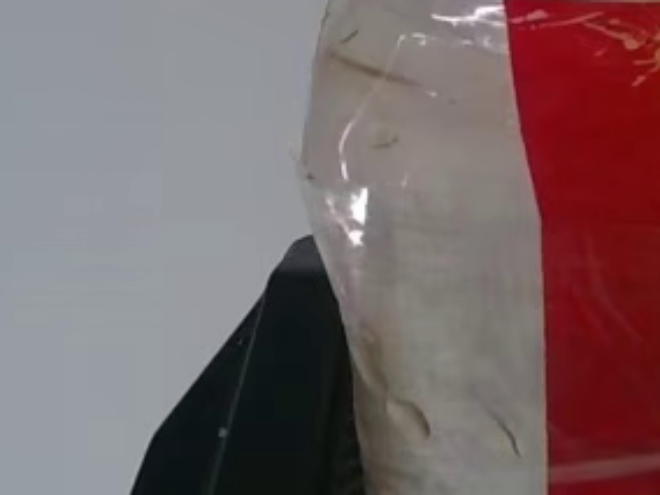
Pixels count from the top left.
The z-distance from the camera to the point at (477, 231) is 62 millimetres.
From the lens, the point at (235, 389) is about 74 millimetres away.
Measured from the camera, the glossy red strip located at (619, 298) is 60 millimetres away.
